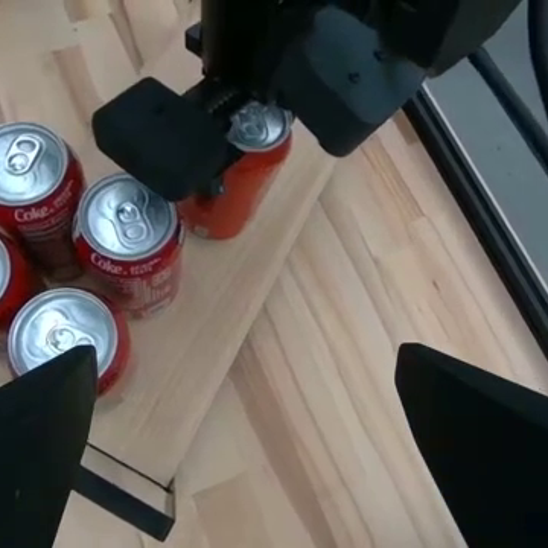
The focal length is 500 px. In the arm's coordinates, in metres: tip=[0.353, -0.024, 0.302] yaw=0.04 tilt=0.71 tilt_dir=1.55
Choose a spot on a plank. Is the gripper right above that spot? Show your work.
Plank: at (259, 254)
Going straight down, the gripper lands at: (198, 432)
Gap right in the image ≈ 0.047 m
Gap up in the image ≈ 0.137 m
Image right, in the arm's axes = (cos(yaw), sin(yaw)) = (cos(0.04), sin(0.04)) = (0.999, 0.040)
Image up, in the arm's axes = (-sin(yaw), cos(yaw)) = (-0.040, 0.999)
Move = gap right × image right + gap up × image up = 0.047 × (0.999, 0.040) + 0.137 × (-0.040, 0.999) = (0.041, 0.139) m
New position = tip + move = (0.353, -0.024) + (0.041, 0.139) = (0.394, 0.115) m
Distance to move = √(0.041² + 0.139²) = 0.145 m
Lined up (within 0.02 m)? 0.145 ≥ 0.02, so no
